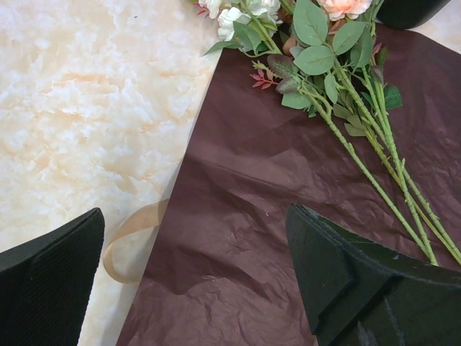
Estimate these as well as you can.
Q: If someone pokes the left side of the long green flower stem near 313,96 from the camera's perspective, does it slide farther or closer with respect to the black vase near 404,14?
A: closer
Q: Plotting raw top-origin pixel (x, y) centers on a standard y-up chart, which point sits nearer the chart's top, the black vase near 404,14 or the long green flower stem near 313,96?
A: the long green flower stem
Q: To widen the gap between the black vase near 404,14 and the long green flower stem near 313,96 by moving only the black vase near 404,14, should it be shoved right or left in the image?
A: right
